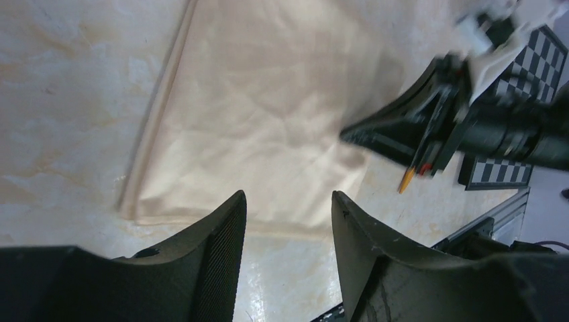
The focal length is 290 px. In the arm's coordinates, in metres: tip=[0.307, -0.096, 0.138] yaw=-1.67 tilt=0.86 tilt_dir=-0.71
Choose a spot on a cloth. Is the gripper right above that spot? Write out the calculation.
Cloth: at (279, 64)
Spot straight below the gripper: (210, 159)
Offset right in the picture ≈ 0.067 m
Offset up in the picture ≈ 0.082 m
Picture right, in the arm's axes = (cos(yaw), sin(yaw)) = (cos(-1.67), sin(-1.67)) = (-0.099, -0.995)
Picture up, in the arm's axes = (-sin(yaw), cos(yaw)) = (0.995, -0.099)
Move = offset right × picture right + offset up × picture up = 0.067 × (-0.099, -0.995) + 0.082 × (0.995, -0.099) = (0.075, -0.075) m
Target = tip + move = (0.307, -0.096) + (0.075, -0.075) = (0.382, -0.171) m
Distance to move = √(0.075² + (-0.075)²) = 0.106 m
Lined up (within 0.02 m)? 0.106 ≥ 0.02, so no
